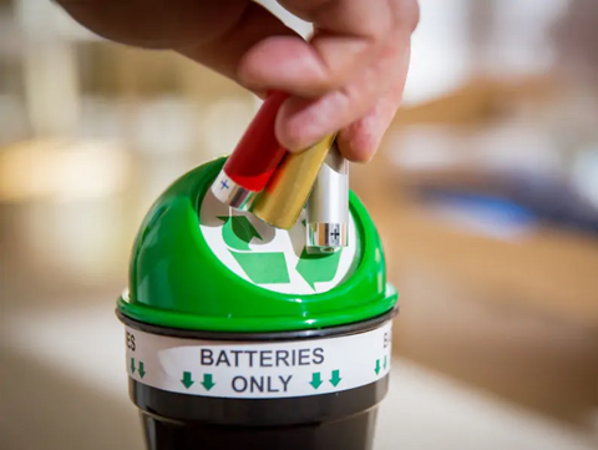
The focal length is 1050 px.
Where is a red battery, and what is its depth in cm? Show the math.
Position in the image: (252, 158)
Edges: (231, 206), (283, 92)
Size in pixels = sqrt((283 - 231)^2 + (206 - 92)^2) = 125 px
Real size: about 4.1 cm
Distance from the camera = focal length * real size / size in pixels = 1050 * 4.1 / 125 = 34.4 cm
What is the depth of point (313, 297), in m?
0.356
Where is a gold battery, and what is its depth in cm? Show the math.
Position in the image: (292, 186)
Edges: (265, 222), (330, 135)
Size in pixels = sqrt((330 - 265)^2 + (222 - 135)^2) = 109 px
Real size: about 3.6 cm
Distance from the camera = focal length * real size / size in pixels = 1050 * 3.6 / 109 = 34.7 cm
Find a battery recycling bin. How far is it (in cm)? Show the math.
Position in the image: (254, 328)
Edges: (132, 258), (379, 400)
Size in pixels = sqrt((379 - 132)^2 + (400 - 258)^2) = 285 px
Real size: about 9.7 cm
Distance from the camera = focal length * real size / size in pixels = 1050 * 9.7 / 285 = 35.7 cm
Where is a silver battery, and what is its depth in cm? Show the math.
Position in the image: (329, 206)
Edges: (324, 252), (335, 142)
Size in pixels = sqrt((335 - 324)^2 + (252 - 142)^2) = 111 px
Real size: about 3.7 cm
Distance from the camera = focal length * real size / size in pixels = 1050 * 3.7 / 111 = 35.0 cm
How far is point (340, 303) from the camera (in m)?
0.361
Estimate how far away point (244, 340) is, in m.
0.351
